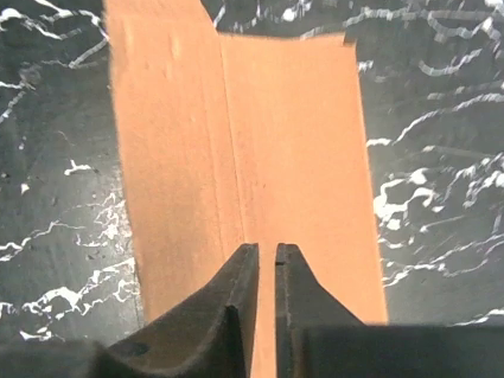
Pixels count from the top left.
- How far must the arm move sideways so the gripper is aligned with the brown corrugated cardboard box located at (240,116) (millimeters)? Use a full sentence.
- The arm's lateral step to align the jaws with the brown corrugated cardboard box located at (240,116) is 22 mm to the left.
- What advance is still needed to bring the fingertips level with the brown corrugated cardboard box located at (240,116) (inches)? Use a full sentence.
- Counting only the direction the gripper points, the brown corrugated cardboard box located at (240,116) is ahead of the jaw tips by 6.2 in.
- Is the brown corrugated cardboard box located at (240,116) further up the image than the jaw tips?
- Yes.
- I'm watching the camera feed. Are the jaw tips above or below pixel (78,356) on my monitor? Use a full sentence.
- In the frame, the jaw tips are above pixel (78,356).
